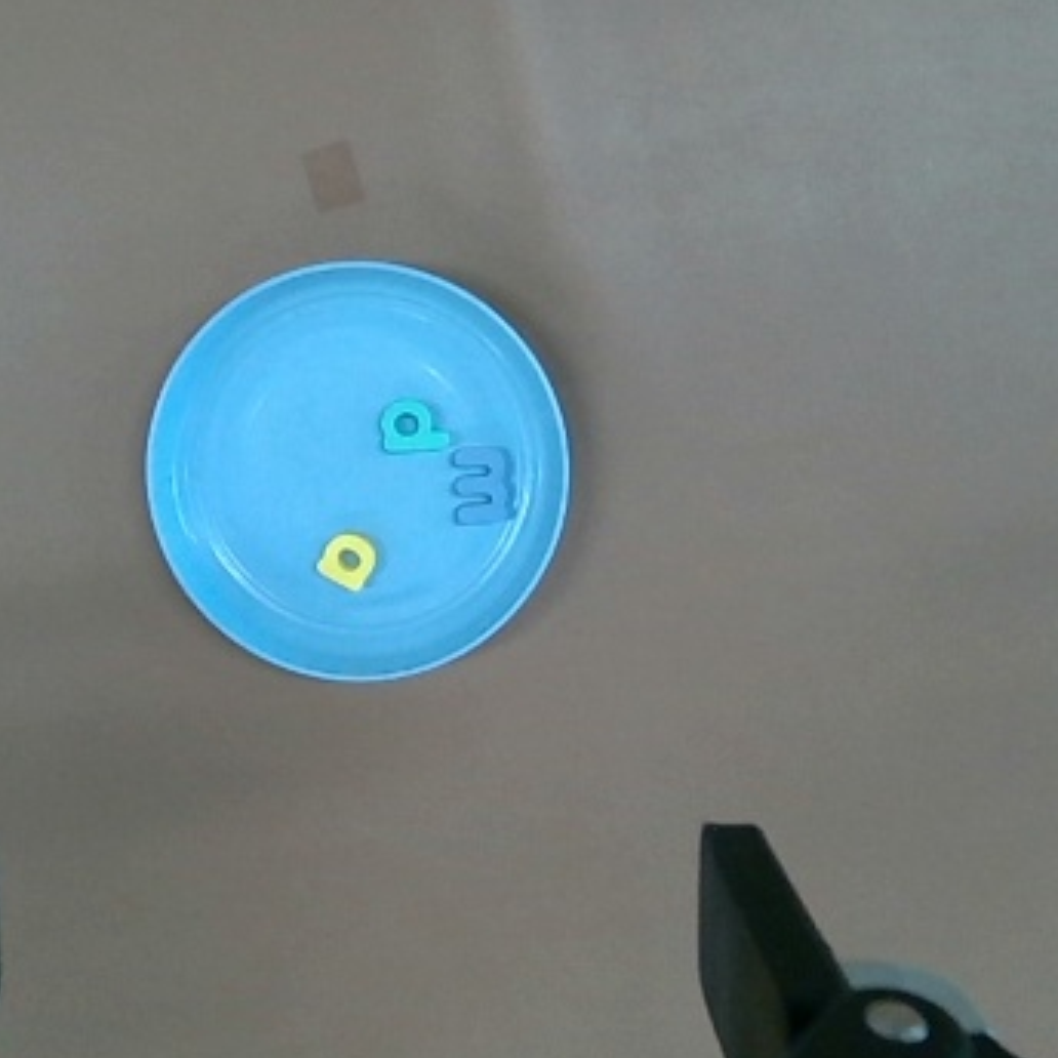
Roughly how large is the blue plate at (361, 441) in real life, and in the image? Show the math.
Actual size ≈ 19.7 cm
Edges: (149, 470), (567, 470)
Size in the image = 567 - 149 = 418 px
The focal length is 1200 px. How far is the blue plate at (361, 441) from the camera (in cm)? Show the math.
Distance = focal length × actual size / size in the image = 1200 × 19.7 / 418 = 56.6 cm
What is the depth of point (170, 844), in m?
0.60
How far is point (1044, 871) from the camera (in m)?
0.59
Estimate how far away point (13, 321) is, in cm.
58.0
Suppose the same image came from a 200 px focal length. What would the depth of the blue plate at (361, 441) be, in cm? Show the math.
Distance = focal length × actual size / size in the image = 200 × 19.7 / 418 = 9.4 cm
